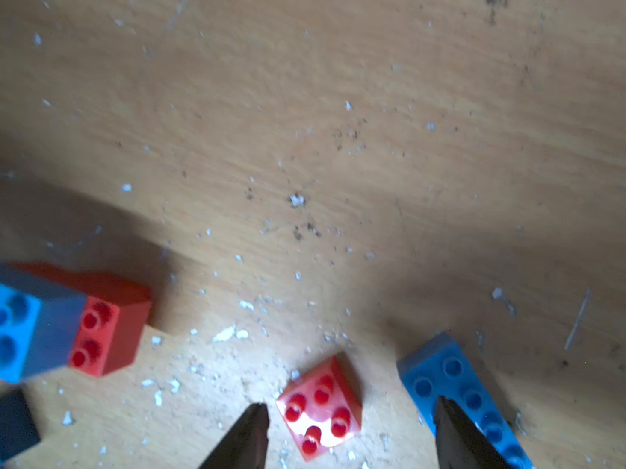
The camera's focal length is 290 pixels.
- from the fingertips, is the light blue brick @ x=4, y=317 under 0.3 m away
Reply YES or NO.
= YES
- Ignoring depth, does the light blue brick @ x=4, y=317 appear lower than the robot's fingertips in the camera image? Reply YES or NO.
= NO
